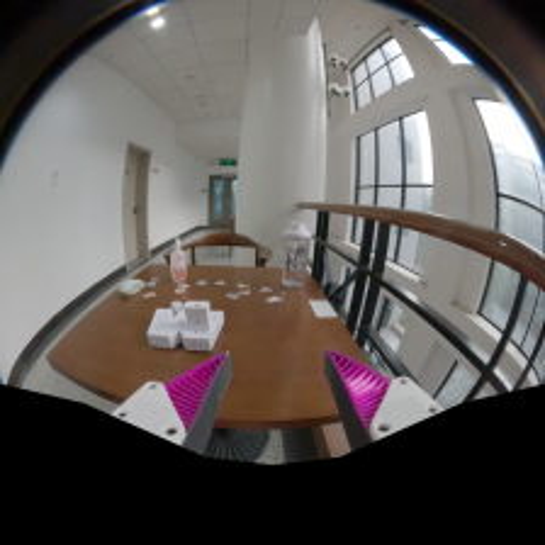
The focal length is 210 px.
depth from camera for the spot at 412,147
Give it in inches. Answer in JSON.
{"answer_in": 127.7}
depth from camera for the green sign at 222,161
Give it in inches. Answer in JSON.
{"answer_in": 249.0}
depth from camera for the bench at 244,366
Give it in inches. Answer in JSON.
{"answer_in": 13.4}
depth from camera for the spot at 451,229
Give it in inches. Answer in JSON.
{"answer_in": 11.5}
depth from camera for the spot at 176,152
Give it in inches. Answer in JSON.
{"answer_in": 166.3}
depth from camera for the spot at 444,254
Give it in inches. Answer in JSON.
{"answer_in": 100.0}
